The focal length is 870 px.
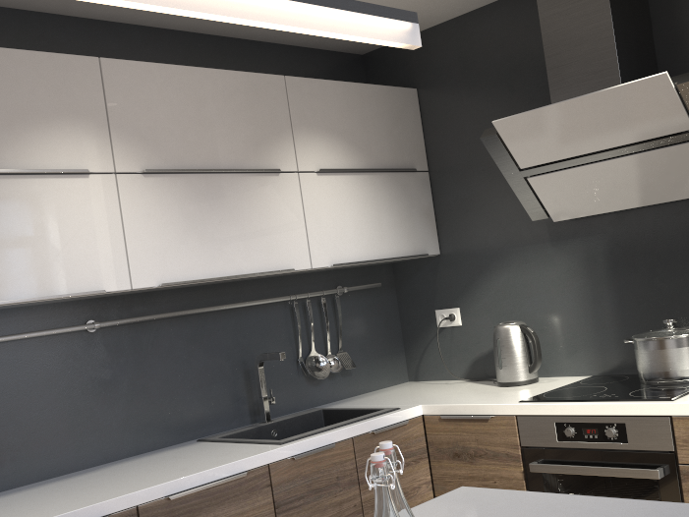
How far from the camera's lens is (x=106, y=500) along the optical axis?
2506 mm

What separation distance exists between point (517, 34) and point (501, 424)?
5.46 ft

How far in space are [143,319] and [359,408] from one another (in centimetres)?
95

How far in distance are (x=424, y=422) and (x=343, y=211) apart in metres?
0.94

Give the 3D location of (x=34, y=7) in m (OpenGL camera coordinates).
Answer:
(-1.10, 0.89, -3.16)

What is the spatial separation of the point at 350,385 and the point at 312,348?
0.31 m

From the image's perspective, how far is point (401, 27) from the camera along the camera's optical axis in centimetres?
148

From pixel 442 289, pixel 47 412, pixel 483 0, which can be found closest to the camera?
pixel 47 412

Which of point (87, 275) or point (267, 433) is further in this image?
point (267, 433)

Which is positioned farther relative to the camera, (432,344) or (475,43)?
(432,344)

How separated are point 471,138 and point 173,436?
6.03 feet

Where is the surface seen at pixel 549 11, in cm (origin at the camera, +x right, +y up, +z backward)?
(77, 92, -326)

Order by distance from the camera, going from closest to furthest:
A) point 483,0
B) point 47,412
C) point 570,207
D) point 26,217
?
point 26,217 → point 47,412 → point 570,207 → point 483,0

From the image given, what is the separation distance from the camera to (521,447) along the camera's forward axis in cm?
316

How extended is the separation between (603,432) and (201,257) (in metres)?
1.54

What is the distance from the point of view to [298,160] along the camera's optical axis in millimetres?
3561

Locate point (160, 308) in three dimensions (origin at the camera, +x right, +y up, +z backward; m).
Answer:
(-0.71, -0.19, -3.40)

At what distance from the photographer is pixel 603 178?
3298 mm

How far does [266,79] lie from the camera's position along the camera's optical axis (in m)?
3.50

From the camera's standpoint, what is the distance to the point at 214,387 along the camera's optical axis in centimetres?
353

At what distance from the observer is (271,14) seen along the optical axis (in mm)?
1276

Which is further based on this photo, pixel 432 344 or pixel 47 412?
pixel 432 344

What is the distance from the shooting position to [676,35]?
3234 millimetres
